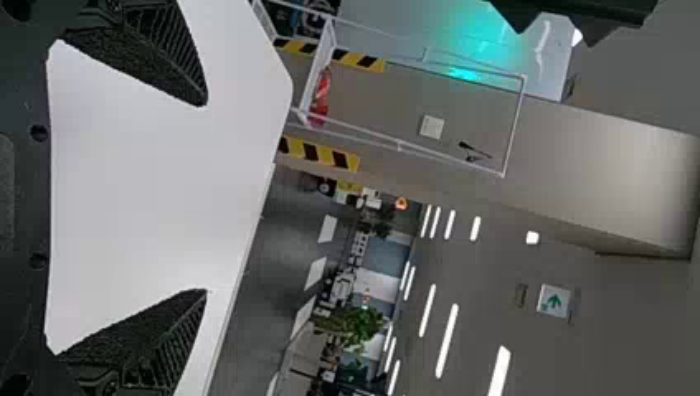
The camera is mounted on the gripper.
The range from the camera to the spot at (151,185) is 13 in.
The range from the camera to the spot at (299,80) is 87 in.
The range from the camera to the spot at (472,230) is 257 in.
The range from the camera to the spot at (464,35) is 86 in.
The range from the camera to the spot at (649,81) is 115 in.
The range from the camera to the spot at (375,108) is 86 in.
